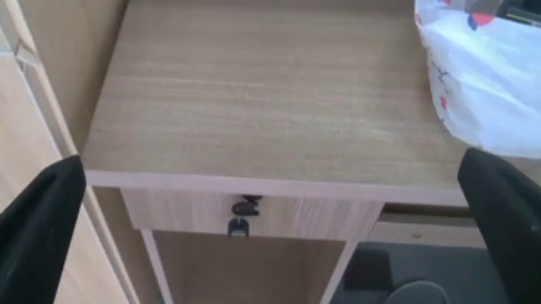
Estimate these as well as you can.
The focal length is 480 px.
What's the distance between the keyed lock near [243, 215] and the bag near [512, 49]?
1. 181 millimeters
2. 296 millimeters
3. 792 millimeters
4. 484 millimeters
2
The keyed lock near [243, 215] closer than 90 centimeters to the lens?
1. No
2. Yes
2
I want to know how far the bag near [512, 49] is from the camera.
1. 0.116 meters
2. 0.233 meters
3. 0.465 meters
3
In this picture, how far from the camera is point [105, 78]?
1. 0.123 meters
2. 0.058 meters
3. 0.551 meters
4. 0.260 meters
3
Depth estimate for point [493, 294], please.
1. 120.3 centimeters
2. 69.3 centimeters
1
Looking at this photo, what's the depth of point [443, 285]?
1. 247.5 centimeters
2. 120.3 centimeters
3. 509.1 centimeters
2
